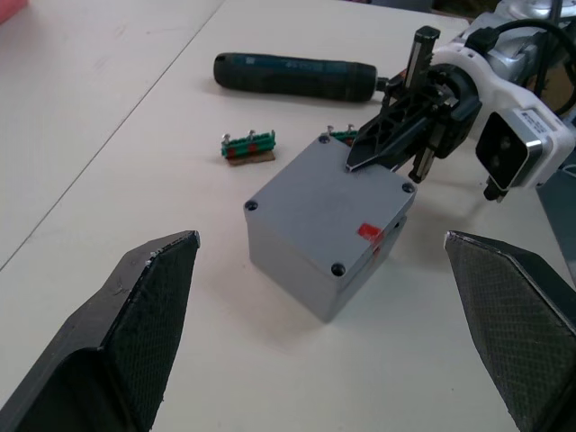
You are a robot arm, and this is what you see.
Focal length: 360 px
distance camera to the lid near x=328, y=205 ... 0.206 m
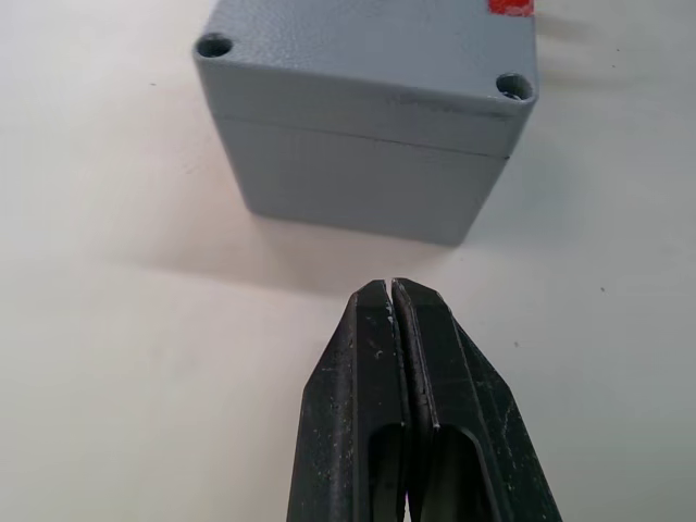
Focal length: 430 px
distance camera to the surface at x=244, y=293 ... 0.128 m
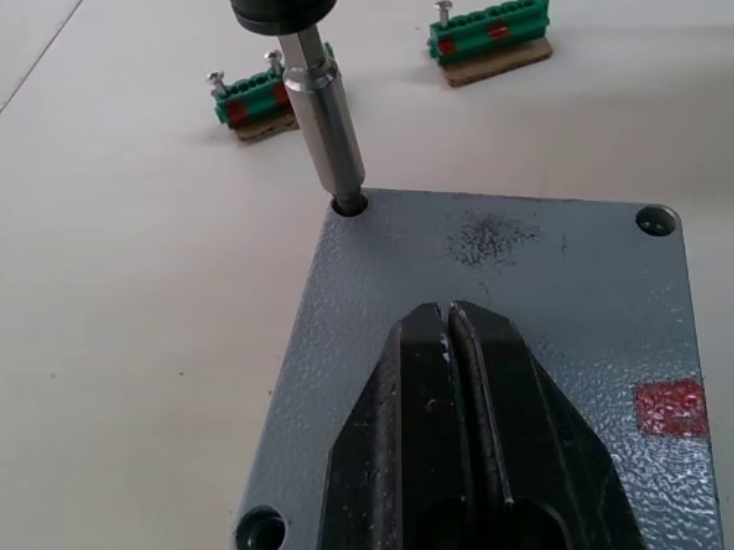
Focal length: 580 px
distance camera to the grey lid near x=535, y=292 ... 0.109 m
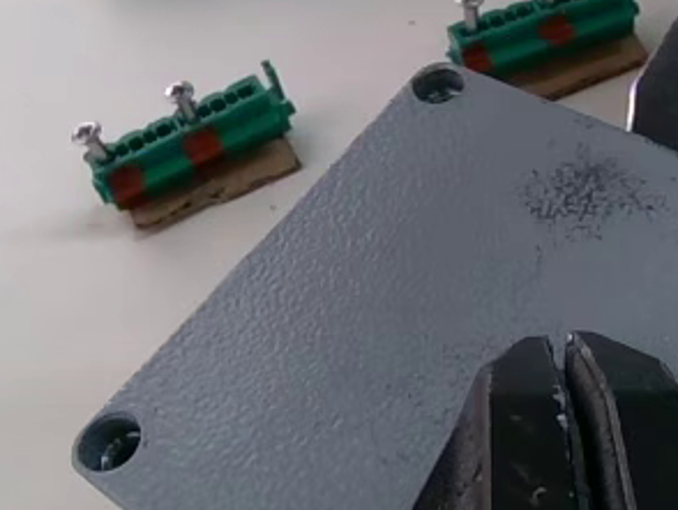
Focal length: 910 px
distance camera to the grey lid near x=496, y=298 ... 0.114 m
